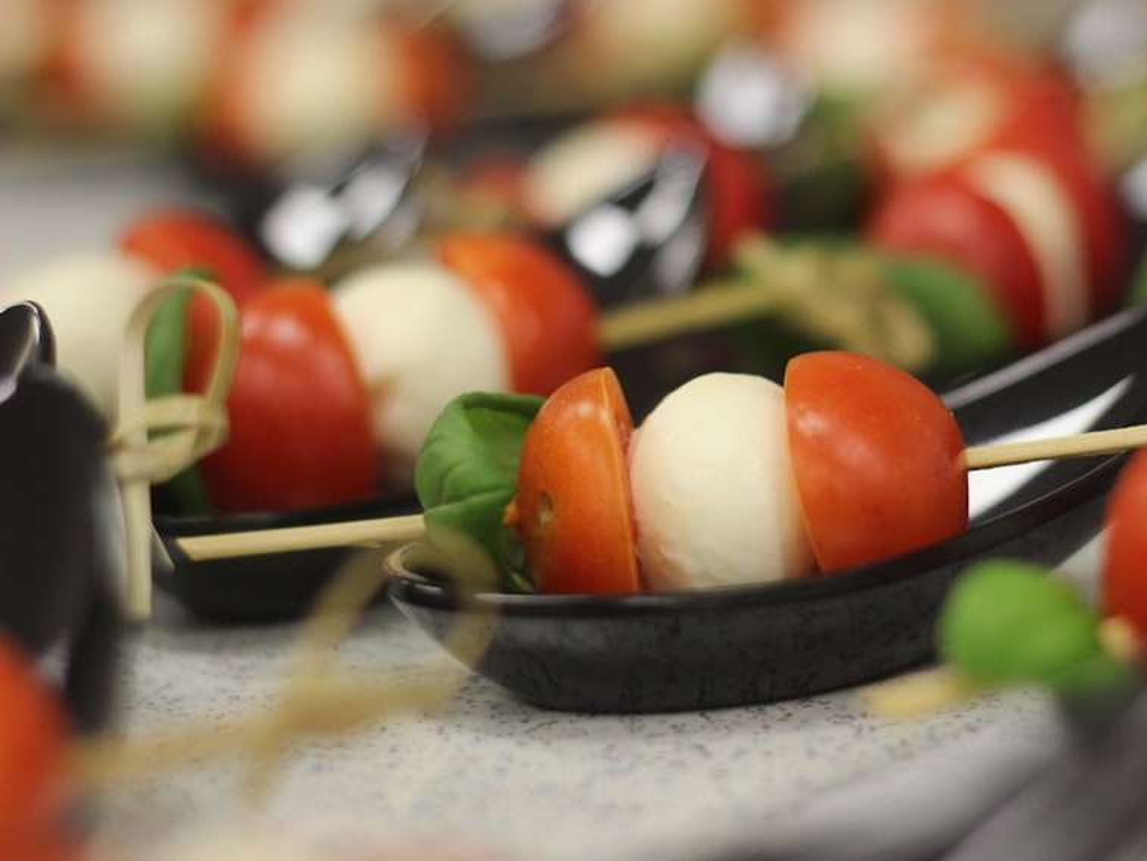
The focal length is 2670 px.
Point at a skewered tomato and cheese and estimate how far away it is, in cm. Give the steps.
Position in the image: (738, 479)
Endpoints: (511, 502), (961, 452)
Span in the image = √((961 - 511)² + (502 - 452)²) = 453 px
Real span ≈ 4.5 cm
Depth = focal length × real span / span in the image = 2670 × 4.5 / 453 = 26.5 cm
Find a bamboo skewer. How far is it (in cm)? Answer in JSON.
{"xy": [1034, 450], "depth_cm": 26.1}
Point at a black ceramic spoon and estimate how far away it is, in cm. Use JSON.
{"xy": [902, 591], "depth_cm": 26.6}
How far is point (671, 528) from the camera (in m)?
0.266
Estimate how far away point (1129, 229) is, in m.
0.403
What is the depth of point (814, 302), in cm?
36.1
